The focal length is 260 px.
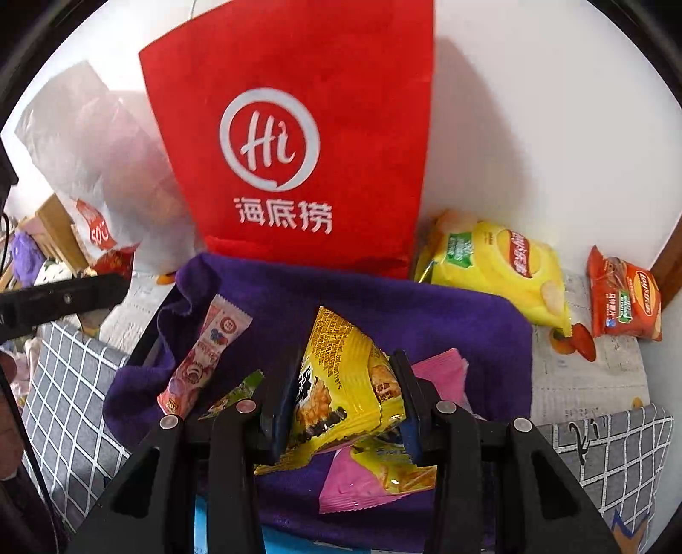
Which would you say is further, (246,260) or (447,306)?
(246,260)

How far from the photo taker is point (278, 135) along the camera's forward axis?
0.15 meters

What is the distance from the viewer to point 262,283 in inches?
10.08

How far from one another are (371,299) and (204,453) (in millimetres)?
192

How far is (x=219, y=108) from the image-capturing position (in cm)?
14.2

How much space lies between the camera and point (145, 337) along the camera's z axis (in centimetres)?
19.5

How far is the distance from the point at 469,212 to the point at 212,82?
0.957ft

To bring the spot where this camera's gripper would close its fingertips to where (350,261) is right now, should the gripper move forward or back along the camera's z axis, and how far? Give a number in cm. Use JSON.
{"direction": "forward", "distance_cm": 10.0}

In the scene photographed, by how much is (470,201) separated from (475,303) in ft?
0.43

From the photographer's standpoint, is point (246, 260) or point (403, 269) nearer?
point (403, 269)

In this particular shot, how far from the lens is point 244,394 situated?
0.17 m

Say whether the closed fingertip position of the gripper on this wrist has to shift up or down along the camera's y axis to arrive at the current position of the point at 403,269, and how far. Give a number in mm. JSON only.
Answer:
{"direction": "up", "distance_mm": 54}

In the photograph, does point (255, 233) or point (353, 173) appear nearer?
point (353, 173)

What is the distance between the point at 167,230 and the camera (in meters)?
0.25

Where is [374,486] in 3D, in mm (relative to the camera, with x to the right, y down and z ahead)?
(16, 114, 120)

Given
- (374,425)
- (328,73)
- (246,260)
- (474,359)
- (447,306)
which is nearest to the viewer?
(374,425)

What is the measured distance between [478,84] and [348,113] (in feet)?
0.52

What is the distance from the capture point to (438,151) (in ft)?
0.78

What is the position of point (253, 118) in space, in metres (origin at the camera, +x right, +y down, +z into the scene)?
(-0.065, -0.120, 0.147)

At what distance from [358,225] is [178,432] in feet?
0.59

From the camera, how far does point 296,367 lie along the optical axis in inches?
4.01

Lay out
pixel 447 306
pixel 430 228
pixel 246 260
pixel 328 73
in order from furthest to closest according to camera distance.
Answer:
pixel 430 228 → pixel 246 260 → pixel 447 306 → pixel 328 73

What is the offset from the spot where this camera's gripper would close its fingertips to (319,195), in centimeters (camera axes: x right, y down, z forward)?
(-2.1, -10.7, 5.8)

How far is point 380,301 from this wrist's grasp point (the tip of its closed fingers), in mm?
114

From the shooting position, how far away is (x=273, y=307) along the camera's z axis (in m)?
0.25

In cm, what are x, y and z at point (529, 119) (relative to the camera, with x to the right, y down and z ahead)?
(18.6, -17.3, 17.5)

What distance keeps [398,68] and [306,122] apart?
0.07 meters
